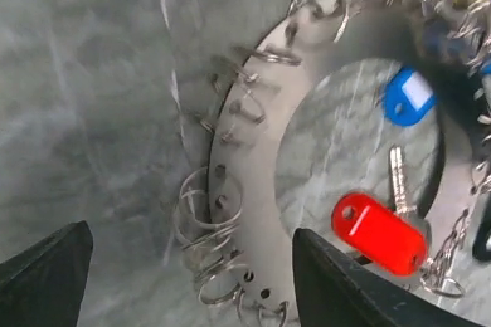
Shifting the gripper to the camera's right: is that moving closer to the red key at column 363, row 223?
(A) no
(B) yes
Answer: B
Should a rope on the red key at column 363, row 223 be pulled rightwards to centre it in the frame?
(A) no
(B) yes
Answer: A
